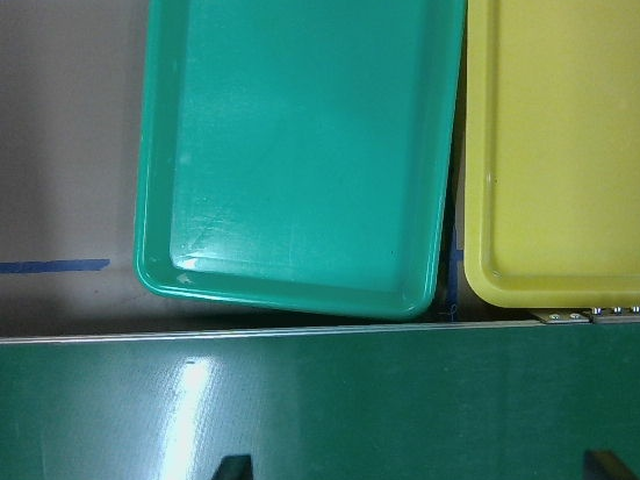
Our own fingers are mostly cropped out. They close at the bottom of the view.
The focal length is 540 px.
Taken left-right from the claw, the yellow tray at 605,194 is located 18.1 centimetres to the right.
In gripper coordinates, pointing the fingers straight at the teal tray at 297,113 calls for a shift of 7.7 centimetres to the left and 15.6 centimetres up.
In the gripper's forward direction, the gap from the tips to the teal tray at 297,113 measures 31.6 centimetres.
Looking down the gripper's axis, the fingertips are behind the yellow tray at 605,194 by 30.5 centimetres.
